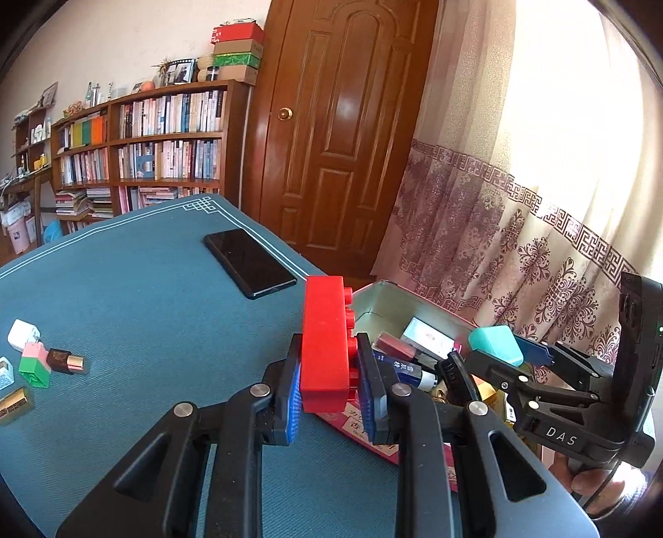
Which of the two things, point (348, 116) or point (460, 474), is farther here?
point (348, 116)

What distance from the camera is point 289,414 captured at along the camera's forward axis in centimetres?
7.1

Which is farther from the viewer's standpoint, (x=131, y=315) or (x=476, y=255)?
(x=476, y=255)

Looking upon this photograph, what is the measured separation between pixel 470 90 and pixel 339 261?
1.214 metres

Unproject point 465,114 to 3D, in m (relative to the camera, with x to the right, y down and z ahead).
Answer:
(0.389, -0.457, 0.533)

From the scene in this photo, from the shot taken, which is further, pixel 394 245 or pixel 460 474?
pixel 394 245

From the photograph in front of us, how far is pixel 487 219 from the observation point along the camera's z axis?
0.548 metres

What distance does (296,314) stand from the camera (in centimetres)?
30.3

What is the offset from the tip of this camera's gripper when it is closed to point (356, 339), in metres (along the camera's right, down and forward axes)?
(0.013, -0.007, -0.023)

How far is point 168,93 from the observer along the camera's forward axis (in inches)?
33.02

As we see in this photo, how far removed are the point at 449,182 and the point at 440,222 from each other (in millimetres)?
125

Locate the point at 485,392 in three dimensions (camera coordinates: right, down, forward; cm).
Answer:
(16.3, 12.0, 20.7)

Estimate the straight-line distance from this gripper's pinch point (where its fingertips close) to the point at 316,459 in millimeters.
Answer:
123

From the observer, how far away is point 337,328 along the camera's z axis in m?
0.107

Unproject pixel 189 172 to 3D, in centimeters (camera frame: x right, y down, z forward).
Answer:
(-71.7, -54.5, 111.0)

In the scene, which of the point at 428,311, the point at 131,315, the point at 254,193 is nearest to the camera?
the point at 131,315

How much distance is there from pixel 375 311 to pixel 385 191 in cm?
113.0

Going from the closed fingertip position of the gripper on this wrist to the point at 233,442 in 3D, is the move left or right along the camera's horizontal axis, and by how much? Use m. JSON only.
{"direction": "left", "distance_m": 0.024}

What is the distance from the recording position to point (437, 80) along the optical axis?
0.799 meters

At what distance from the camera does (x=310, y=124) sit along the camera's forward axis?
43.94 inches

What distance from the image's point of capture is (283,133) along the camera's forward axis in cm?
114.3

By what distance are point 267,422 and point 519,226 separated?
778mm

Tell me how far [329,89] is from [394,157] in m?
0.494

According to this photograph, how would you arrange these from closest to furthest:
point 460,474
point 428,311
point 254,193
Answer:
point 460,474
point 428,311
point 254,193

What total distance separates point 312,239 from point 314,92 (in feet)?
2.758

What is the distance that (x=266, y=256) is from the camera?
1.217ft

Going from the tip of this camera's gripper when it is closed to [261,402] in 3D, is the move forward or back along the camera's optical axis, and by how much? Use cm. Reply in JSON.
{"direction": "back", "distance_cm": 6.0}
